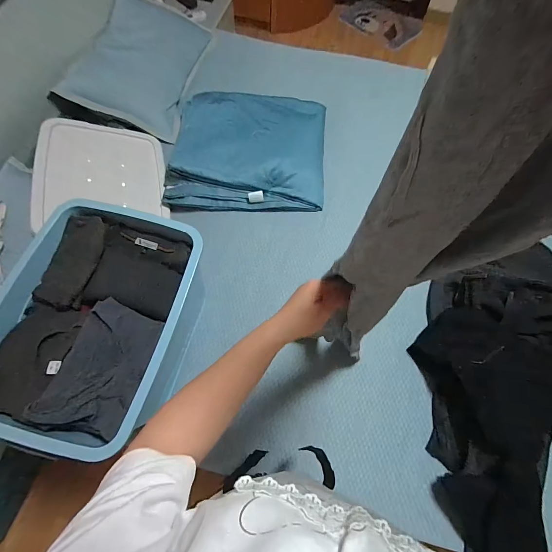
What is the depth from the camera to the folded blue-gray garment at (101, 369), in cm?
64.8
